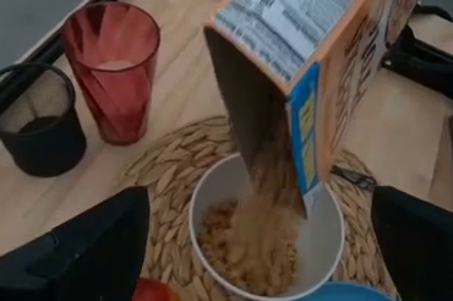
The Euclidean distance from the gripper fingertips to the white bowl at <262, 244> is 27.6 cm.
